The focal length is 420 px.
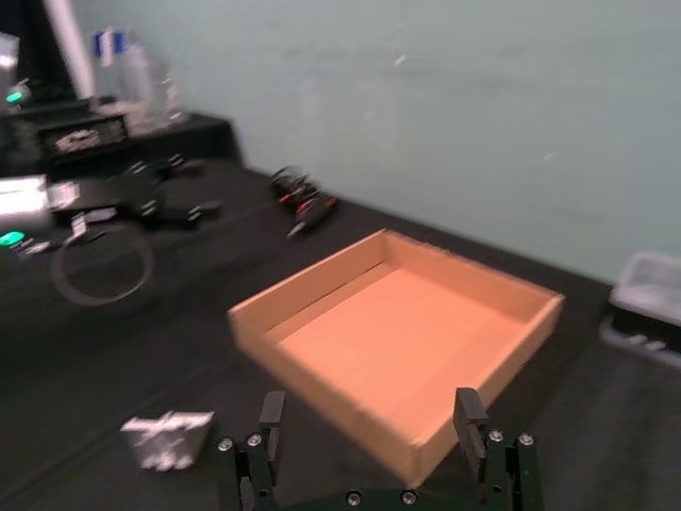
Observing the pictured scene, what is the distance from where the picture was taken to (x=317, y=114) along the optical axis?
3.449ft

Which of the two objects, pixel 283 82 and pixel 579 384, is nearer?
pixel 579 384

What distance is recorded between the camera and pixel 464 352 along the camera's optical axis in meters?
0.355

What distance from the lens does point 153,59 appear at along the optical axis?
160.0 cm

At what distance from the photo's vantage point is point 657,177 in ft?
1.936

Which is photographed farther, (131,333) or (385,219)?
(385,219)

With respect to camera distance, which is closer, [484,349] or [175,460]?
[175,460]

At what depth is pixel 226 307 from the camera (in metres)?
0.430

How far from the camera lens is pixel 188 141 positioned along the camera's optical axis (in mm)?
1239

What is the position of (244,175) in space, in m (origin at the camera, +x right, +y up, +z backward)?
(-0.182, 0.156, -0.801)

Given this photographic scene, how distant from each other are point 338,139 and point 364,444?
0.860m

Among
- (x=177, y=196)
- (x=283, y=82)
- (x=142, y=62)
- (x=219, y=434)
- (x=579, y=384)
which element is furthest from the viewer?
(x=142, y=62)

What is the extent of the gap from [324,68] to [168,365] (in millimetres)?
826

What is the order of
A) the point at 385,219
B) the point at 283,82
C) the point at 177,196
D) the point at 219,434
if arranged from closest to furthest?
the point at 219,434 → the point at 385,219 → the point at 177,196 → the point at 283,82

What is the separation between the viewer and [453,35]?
0.726m

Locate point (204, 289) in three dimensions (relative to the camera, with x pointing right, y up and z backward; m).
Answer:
(-0.149, -0.036, -0.461)

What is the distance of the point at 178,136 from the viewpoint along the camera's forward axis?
121.1 centimetres

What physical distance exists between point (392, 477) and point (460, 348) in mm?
135

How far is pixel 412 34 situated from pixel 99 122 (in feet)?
2.616

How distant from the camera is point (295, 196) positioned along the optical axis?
599mm

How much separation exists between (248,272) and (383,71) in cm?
58.1

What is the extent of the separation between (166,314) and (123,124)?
880 millimetres

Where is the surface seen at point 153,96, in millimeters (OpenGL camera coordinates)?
(-578, 498, -1293)
